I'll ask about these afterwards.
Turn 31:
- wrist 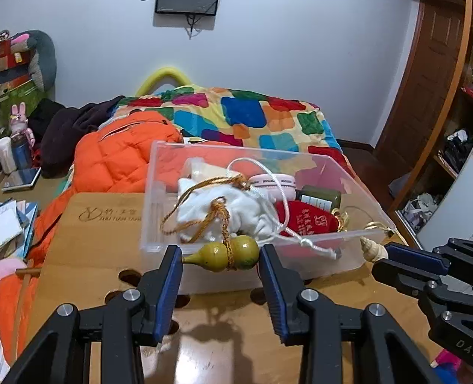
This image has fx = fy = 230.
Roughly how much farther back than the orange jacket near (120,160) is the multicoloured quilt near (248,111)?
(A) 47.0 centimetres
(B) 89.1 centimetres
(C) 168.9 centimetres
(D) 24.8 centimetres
A
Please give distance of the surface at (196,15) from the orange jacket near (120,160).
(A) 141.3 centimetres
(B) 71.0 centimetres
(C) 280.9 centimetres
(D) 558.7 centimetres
A
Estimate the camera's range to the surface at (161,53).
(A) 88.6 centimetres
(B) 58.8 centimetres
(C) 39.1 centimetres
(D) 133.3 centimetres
D
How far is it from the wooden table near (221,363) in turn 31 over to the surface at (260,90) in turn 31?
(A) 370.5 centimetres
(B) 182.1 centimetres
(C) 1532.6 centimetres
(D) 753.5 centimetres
B
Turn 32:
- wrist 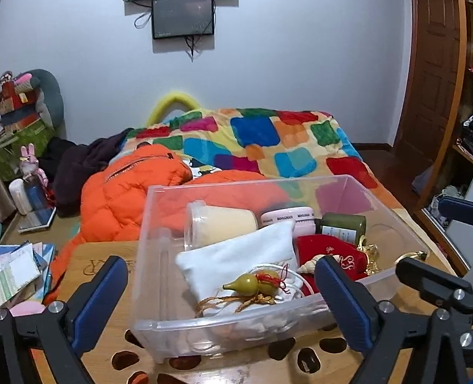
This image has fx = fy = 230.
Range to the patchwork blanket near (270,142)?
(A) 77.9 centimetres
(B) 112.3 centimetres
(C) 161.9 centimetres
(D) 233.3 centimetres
A
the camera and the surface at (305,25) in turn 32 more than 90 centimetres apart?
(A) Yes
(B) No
A
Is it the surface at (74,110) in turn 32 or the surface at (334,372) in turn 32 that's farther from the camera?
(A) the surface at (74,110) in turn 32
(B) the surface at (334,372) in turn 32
A
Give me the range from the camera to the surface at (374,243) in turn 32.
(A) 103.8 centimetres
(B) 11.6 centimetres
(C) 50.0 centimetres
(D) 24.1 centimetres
D
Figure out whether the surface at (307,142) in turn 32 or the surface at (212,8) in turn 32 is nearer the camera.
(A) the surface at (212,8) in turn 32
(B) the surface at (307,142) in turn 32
B
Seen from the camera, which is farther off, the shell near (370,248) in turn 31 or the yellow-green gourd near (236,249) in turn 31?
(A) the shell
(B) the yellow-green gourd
A
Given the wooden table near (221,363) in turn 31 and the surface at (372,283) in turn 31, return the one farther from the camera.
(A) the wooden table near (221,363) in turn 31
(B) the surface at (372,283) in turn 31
B
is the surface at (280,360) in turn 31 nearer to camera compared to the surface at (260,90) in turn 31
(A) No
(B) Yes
B
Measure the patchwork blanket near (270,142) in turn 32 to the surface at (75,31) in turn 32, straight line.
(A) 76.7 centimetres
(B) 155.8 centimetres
B
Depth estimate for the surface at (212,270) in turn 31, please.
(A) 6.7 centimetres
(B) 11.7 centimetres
B
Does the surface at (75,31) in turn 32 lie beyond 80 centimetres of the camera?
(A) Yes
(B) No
A
